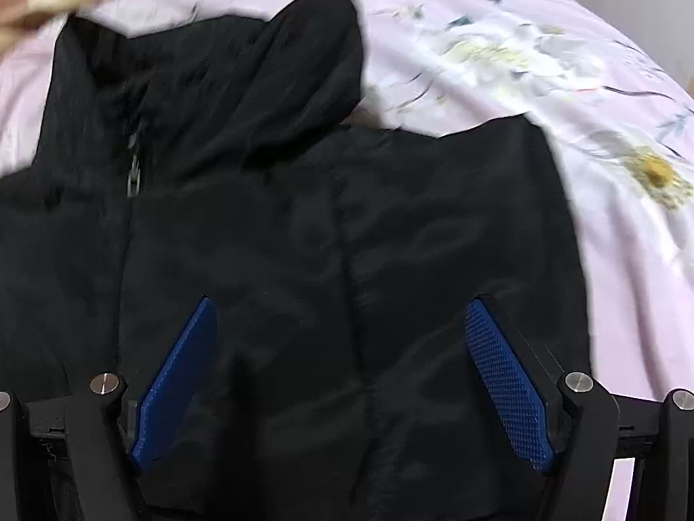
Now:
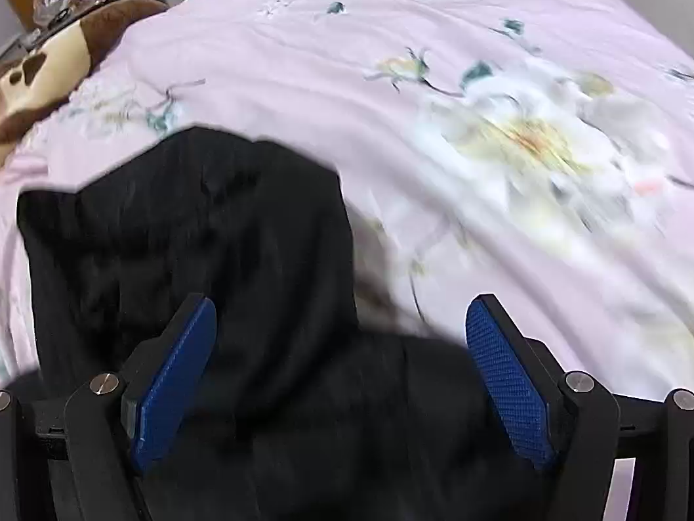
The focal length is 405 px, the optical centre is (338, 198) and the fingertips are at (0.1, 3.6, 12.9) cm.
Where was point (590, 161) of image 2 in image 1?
[541, 71]
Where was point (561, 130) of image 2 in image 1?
[520, 54]
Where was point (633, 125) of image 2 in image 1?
[576, 52]
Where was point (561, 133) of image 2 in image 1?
[521, 55]
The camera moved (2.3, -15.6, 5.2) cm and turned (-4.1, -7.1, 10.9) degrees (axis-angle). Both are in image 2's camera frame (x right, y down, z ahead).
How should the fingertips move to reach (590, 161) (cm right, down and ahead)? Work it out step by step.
Match in image 1: (541, 71)
Lens distortion: too large to triangulate
Estimated depth ~ 24.1 cm
Right of the camera ~ 17.5 cm
Down from the camera ~ -2.5 cm
Offset = (right, down, depth) - fingertips = (17.5, -2.5, 24.1) - (0.1, 3.6, 12.9) = (17.4, -6.1, 11.2) cm
Between the fingers? no
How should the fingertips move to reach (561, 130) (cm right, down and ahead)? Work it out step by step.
Match in image 1: (520, 54)
Lens distortion: too large to triangulate
Estimated depth ~ 26.7 cm
Right of the camera ~ 16.7 cm
Down from the camera ~ -5.1 cm
Offset = (right, down, depth) - fingertips = (16.7, -5.1, 26.7) - (0.1, 3.6, 12.9) = (16.6, -8.7, 13.8) cm
Between the fingers? no
